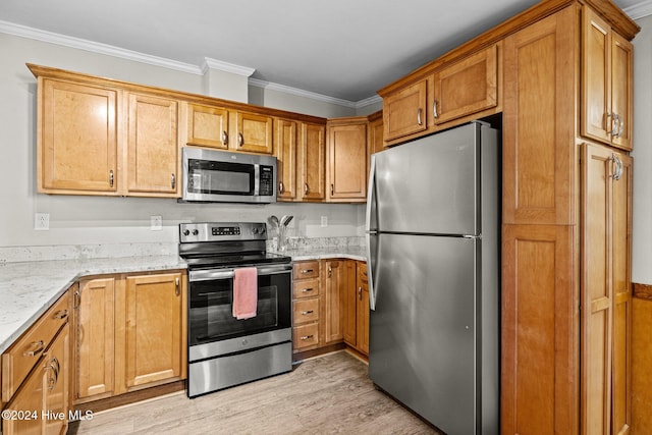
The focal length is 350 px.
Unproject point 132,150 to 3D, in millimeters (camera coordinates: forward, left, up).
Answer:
(2613, 1431, 498)

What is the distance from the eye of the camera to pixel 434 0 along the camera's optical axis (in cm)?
213

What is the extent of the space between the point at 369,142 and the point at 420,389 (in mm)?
2252

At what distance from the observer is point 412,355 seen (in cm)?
224

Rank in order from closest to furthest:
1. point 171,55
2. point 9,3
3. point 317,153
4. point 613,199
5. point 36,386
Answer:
point 36,386
point 613,199
point 9,3
point 171,55
point 317,153

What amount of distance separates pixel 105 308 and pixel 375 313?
1817mm

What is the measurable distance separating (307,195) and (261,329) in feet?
4.35

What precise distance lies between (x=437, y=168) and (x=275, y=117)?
5.62 ft

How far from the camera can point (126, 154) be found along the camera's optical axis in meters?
2.59

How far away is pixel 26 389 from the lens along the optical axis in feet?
3.94

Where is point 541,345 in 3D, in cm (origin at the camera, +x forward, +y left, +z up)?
(176, -108, -64)

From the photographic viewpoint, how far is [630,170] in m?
2.06

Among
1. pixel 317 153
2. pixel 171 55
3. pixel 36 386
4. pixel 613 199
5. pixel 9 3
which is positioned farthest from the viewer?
pixel 317 153

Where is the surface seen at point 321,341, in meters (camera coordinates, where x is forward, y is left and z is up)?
(3.21, 0.04, -1.13)

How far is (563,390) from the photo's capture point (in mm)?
1673

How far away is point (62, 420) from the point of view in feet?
5.77

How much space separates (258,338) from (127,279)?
1.04 meters

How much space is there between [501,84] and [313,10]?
1.24m

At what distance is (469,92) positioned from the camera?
2.13 meters

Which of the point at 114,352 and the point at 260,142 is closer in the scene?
the point at 114,352

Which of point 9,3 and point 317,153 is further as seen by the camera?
point 317,153

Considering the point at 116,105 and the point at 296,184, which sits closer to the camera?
the point at 116,105

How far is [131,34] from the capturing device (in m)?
2.59
